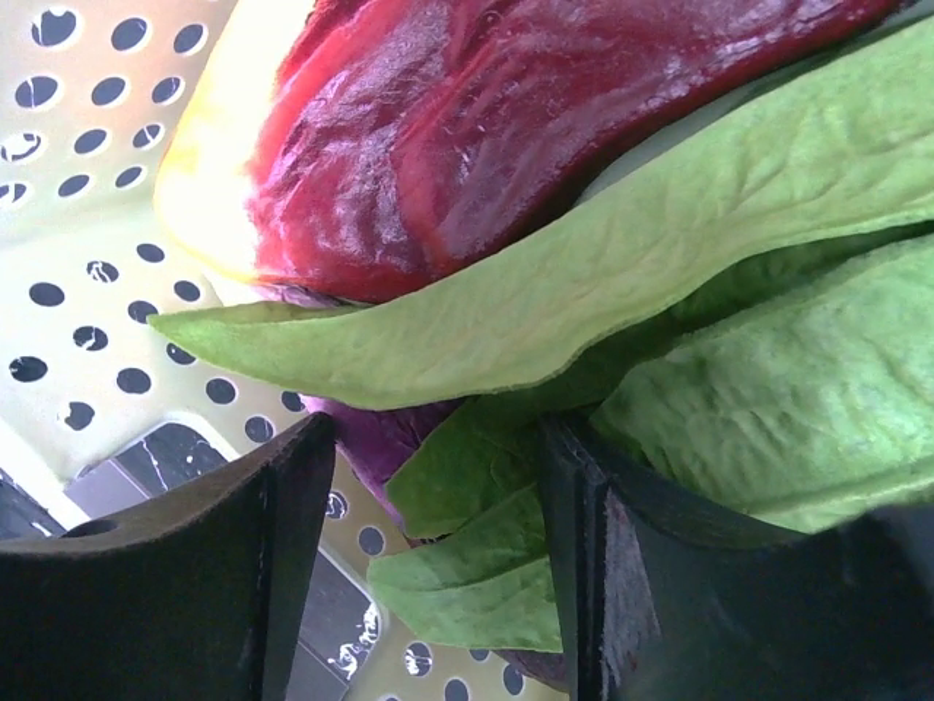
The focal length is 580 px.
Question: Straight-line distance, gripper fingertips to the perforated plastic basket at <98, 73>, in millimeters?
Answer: 148

